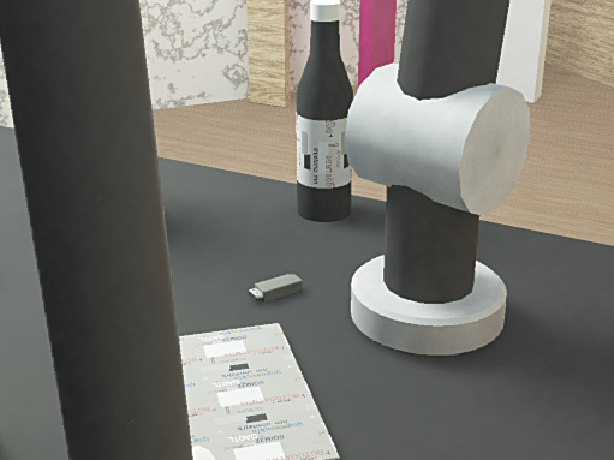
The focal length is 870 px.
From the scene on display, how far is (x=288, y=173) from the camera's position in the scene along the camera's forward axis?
2.791 meters

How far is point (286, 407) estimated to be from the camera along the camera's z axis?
62.7cm

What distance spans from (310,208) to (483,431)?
0.381 metres

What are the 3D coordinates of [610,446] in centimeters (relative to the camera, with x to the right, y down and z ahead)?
(20.9, 14.8, 61.0)

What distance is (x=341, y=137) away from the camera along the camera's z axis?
912 millimetres

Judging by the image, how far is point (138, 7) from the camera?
0.888 ft

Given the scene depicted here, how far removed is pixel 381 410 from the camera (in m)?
0.646

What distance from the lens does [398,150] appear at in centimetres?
66.3

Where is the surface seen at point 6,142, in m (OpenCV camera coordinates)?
(-0.413, -0.121, 1.189)

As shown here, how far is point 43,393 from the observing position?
0.664 m

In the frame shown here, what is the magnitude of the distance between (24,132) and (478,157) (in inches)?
17.18

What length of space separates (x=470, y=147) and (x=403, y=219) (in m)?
0.093

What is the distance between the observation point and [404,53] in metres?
0.666
